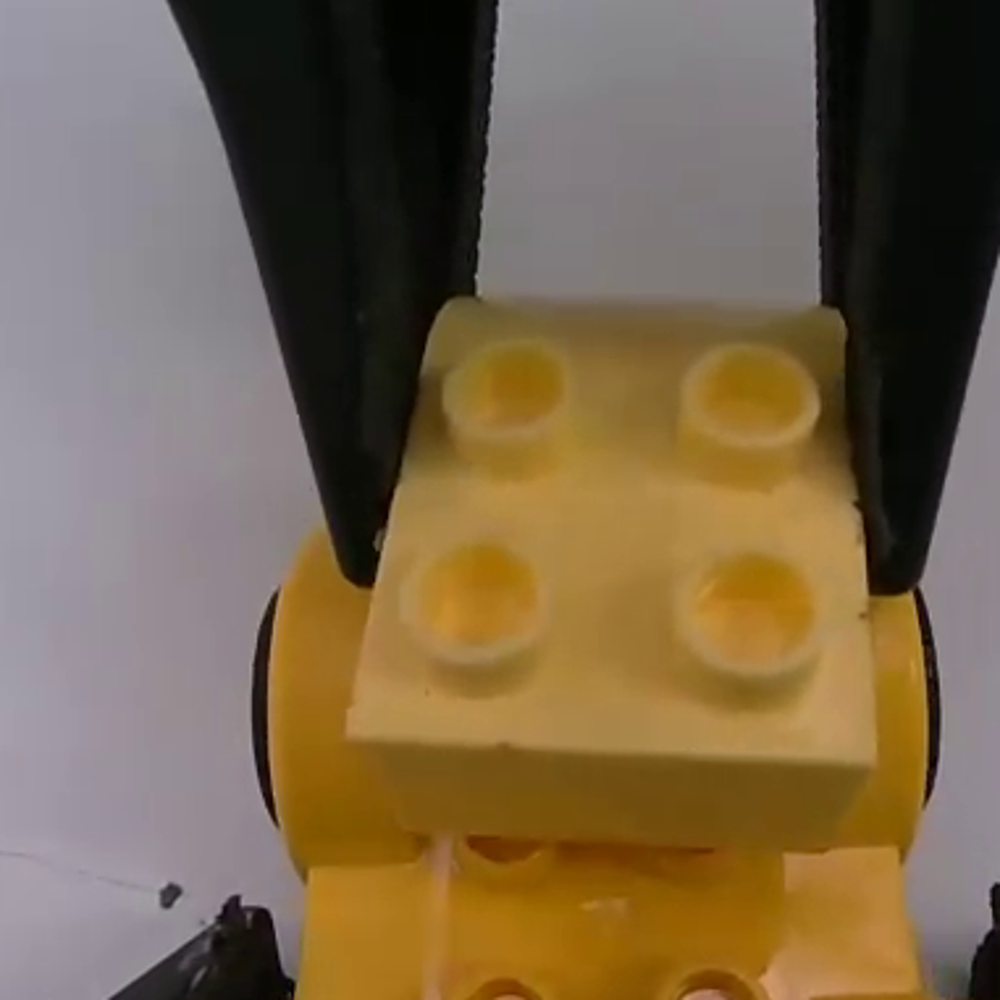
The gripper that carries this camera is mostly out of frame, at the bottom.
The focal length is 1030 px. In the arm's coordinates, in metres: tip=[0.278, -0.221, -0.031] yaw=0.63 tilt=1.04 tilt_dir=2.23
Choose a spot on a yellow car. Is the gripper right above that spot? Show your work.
Yellow car: pixel (618, 938)
Going straight down, the gripper lands at: (621, 964)
Offset right in the picture ≈ 0.001 m
Offset up in the picture ≈ -0.001 m
Picture right, in the arm's axes = (cos(yaw), sin(yaw)) = (cos(0.63), sin(0.63)) = (0.808, 0.589)
Picture up, in the arm's axes = (-sin(yaw), cos(yaw)) = (-0.589, 0.808)
Move = offset right × picture right + offset up × picture up = 0.001 × (0.808, 0.589) + (-0.001) × (-0.589, 0.808) = (0.001, 0.000) m
Goal = tip + move = (0.278, -0.221) + (0.001, 0.000) = (0.279, -0.221) m
Length of the move = √(0.001² + 0.000²) = 0.001 m
Lined up (within 0.02 m)? 0.001 < 0.02, so yes
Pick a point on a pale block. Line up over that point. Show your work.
Pale block: pixel (612, 557)
Going straight down, the gripper lands at: (621, 964)
Offset right in the picture ≈ 0.002 m
Offset up in the picture ≈ 0.018 m
Picture right, in the arm's axes = (cos(yaw), sin(yaw)) = (cos(0.63), sin(0.63)) = (0.808, 0.589)
Picture up, in the arm's axes = (-sin(yaw), cos(yaw)) = (-0.589, 0.808)
Move = offset right × picture right + offset up × picture up = 0.002 × (0.808, 0.589) + 0.018 × (-0.589, 0.808) = (-0.009, 0.016) m
Goal = tip + move = (0.278, -0.221) + (-0.009, 0.016) = (0.269, -0.205) m
Length of the move = √((-0.009)² + 0.016²) = 0.018 m
Already lined up (within 0.02 m)? 0.018 < 0.02, so yes
